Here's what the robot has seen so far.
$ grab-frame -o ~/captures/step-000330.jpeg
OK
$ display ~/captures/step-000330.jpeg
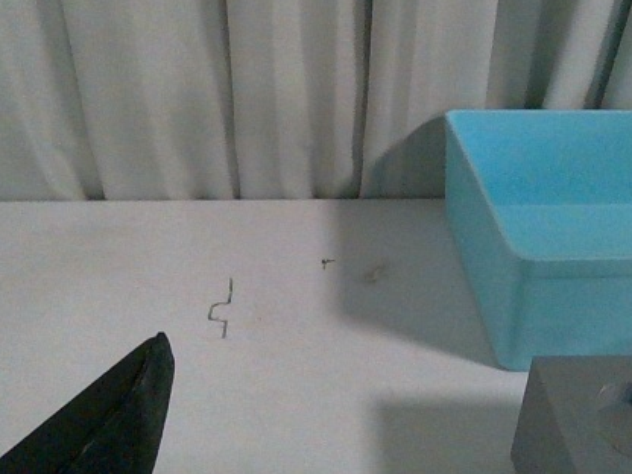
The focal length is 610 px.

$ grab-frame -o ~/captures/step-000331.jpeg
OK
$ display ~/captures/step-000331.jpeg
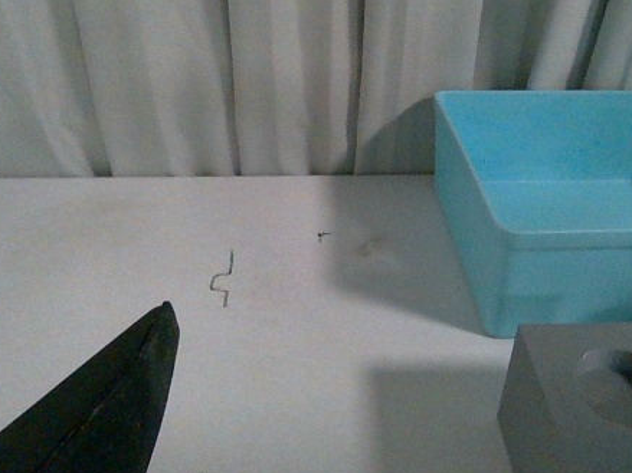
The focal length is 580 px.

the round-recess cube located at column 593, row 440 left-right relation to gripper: Right
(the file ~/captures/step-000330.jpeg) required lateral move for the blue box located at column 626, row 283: Right
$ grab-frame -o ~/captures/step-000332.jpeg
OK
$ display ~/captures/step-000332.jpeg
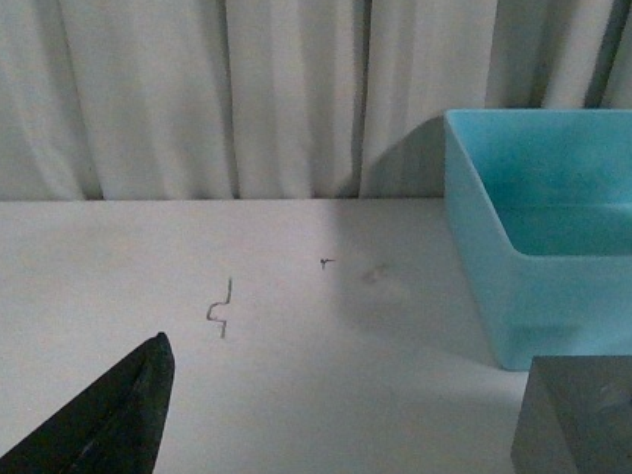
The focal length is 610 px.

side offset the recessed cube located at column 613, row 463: 104 millimetres to the right
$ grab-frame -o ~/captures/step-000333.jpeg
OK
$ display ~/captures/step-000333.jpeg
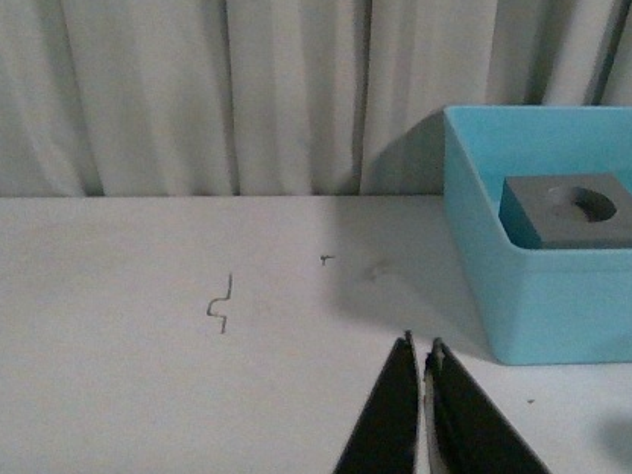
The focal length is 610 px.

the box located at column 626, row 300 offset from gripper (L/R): 167 millimetres to the right
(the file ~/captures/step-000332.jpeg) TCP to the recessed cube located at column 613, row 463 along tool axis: 94 millimetres
